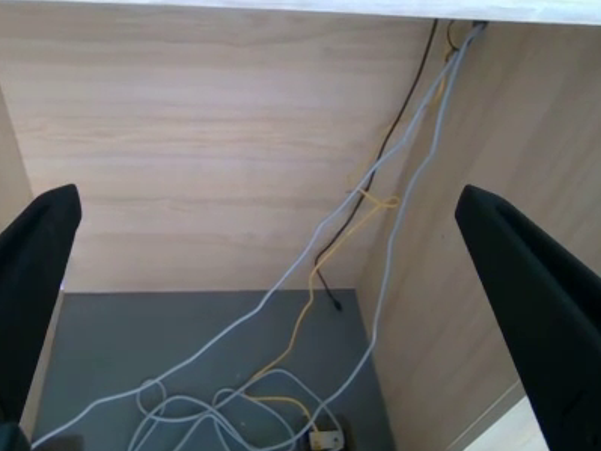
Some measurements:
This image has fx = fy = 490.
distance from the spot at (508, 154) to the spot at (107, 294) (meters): 0.90
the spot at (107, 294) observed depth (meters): 1.16
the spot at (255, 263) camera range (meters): 1.17
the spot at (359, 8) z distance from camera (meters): 0.26
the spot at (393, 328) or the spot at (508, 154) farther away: spot at (393, 328)
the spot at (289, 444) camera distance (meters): 1.03
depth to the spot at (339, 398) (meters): 1.11
